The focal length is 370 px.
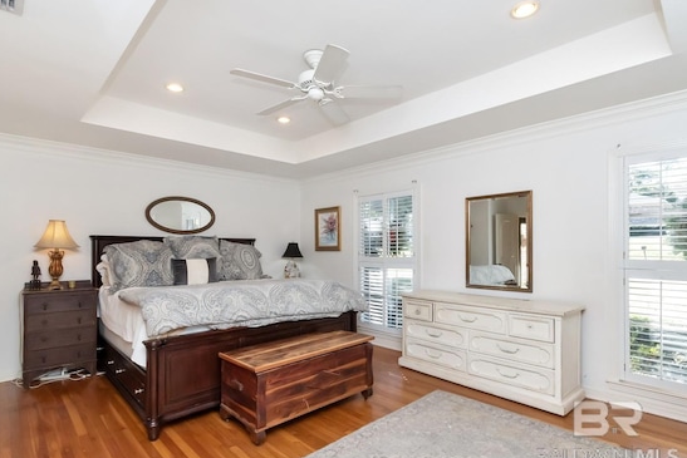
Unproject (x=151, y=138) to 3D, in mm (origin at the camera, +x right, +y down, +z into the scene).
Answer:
(-1900, -889, 3651)

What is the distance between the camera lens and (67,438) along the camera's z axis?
2.37m

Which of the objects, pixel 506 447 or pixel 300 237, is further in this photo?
pixel 300 237

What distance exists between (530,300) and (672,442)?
1289mm

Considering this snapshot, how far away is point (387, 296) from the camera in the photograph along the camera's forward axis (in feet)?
15.3

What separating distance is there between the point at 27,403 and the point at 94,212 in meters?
1.93

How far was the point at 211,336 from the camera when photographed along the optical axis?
2.75m

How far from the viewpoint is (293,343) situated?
2.92 meters

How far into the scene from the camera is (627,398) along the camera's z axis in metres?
2.95

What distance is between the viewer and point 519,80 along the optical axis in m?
2.84

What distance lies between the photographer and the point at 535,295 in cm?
347

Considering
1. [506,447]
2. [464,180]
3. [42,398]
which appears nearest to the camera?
[506,447]

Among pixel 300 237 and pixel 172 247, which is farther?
pixel 300 237

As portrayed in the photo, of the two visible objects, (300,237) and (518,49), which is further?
(300,237)

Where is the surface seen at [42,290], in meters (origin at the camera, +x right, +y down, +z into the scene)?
(-2.75, 0.56, 3.30)

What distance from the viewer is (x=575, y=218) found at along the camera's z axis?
3243mm

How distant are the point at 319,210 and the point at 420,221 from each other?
1.73 metres

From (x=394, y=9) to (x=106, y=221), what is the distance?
3665mm

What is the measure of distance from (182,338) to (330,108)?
2.10 m

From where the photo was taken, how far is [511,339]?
3.10 m

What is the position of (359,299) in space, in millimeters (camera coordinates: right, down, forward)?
(161, 720, 3808)

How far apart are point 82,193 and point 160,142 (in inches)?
42.2

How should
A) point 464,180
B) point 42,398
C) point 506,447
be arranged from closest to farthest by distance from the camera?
point 506,447, point 42,398, point 464,180
